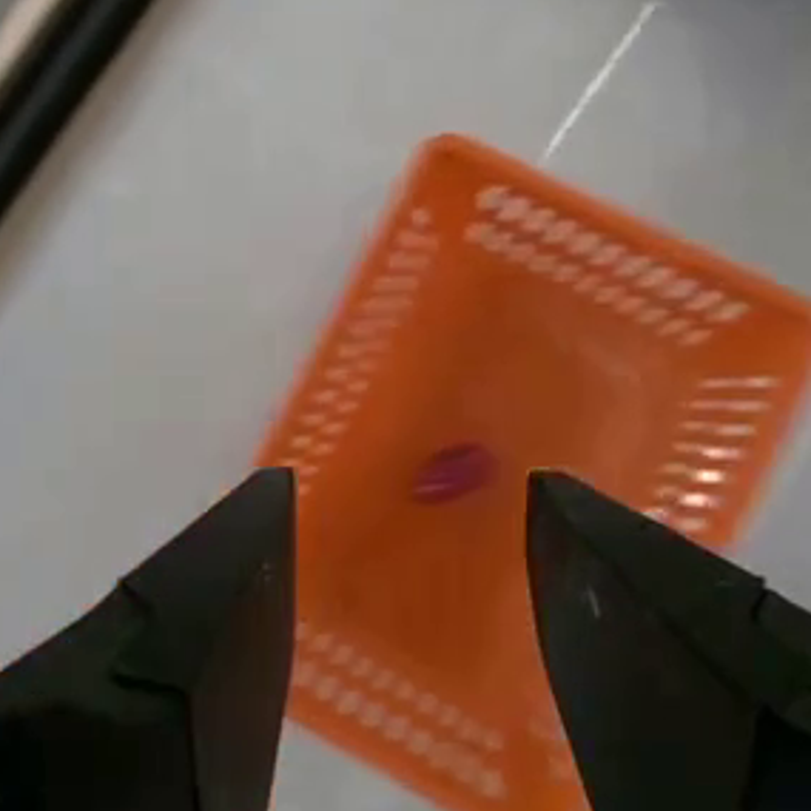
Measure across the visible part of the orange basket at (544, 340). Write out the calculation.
Physical size ≈ 15.1 cm
Opposite edges: (365, 758), (638, 220)
Size in the image = sqrt((638 - 365)^2 + (758 - 220)^2) = 603 px
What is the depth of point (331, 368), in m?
0.246
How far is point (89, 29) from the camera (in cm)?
30.5
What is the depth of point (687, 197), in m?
0.290
